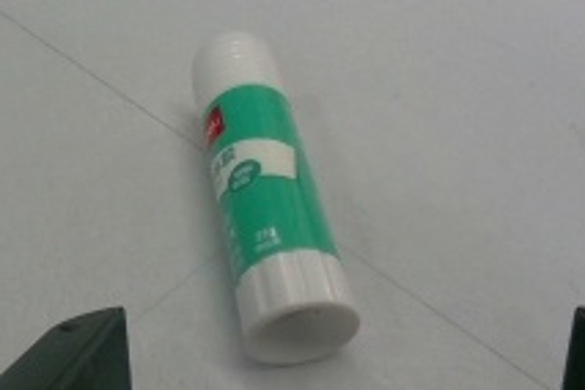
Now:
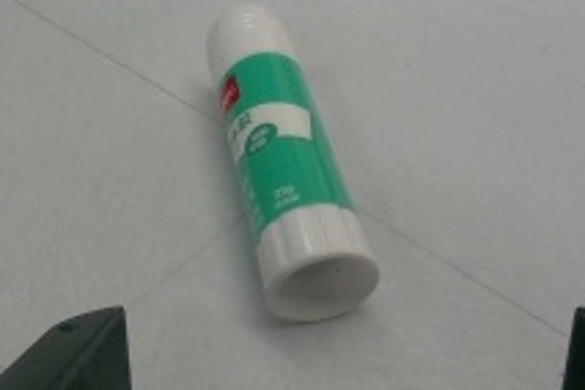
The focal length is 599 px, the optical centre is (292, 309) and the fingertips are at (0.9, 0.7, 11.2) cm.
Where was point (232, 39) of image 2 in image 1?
[218, 68]
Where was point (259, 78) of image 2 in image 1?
[244, 111]
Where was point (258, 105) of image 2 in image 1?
[242, 140]
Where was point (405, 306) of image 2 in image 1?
[384, 350]
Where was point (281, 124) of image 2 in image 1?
[265, 162]
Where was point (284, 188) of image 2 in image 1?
[266, 230]
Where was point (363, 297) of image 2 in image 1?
[343, 342]
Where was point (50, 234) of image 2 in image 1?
[24, 262]
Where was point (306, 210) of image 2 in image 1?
[288, 254]
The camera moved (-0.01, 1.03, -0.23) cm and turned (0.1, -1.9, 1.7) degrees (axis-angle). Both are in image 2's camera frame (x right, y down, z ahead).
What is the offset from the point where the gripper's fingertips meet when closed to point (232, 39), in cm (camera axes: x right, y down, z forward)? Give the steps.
In image 1: (218, 68)
Lens distortion: small
Without the rotation = (218, 68) rotated by (-0.1, 1.9, -1.7) degrees = (231, 72)
Parallax in y = 72 - 39 = 33 px
Pixels from centre = 72 - 309 = -237 px
Depth = (focal length * move down - pixels from centre * move ahead) / parallax = (599 * 1.03 - (-237) * (-0.23)) / 33 = (616.97 - 54.51) / 33 = 562.46 / 33 = 17.0 cm
Right of the camera = (x - centre x) * depth / focal length = (232 - 292) * 17.0 / 599 = -1.7 cm
Down from the camera = (y - centre y) * depth / focal length = (39 - 309) * 17.0 / 599 = -7.7 cm
Offset = (right, down, depth) - fingertips = (-1.7, -7.7, 17.0) - (0.9, 0.7, 11.2) = (-2.6, -8.4, 5.8) cm
Is that point where the fingertips would close? no
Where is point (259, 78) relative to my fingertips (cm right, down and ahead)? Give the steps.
In image 1: (244, 111)
Lens distortion: small
Without the rotation = (244, 111) rotated by (-0.1, 1.9, -1.7) degrees = (258, 114)
Parallax in y = 114 - 78 = 36 px
Pixels from centre = 114 - 309 = -195 px
Depth = (focal length * move down - pixels from centre * move ahead) / parallax = (599 * 1.03 - (-195) * (-0.23)) / 36 = (616.97 - 44.85) / 36 = 572.12 / 36 = 15.9 cm
Right of the camera = (x - centre x) * depth / focal length = (259 - 292) * 15.9 / 599 = -0.9 cm
Down from the camera = (y - centre y) * depth / focal length = (78 - 309) * 15.9 / 599 = -6.1 cm
Offset = (right, down, depth) - fingertips = (-0.9, -6.1, 15.9) - (0.9, 0.7, 11.2) = (-1.8, -6.8, 4.7) cm
Is that point where the fingertips would close? no
